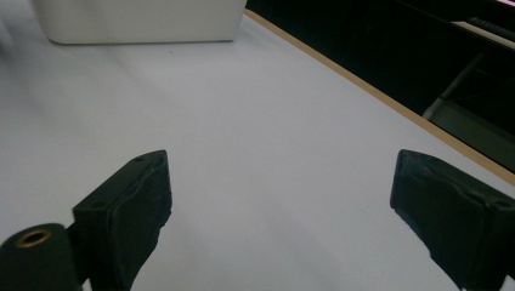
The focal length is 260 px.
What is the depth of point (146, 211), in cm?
7.5
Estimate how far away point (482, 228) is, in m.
0.061
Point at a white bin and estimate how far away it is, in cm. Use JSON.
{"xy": [78, 21], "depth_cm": 29.1}
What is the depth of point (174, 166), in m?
0.217
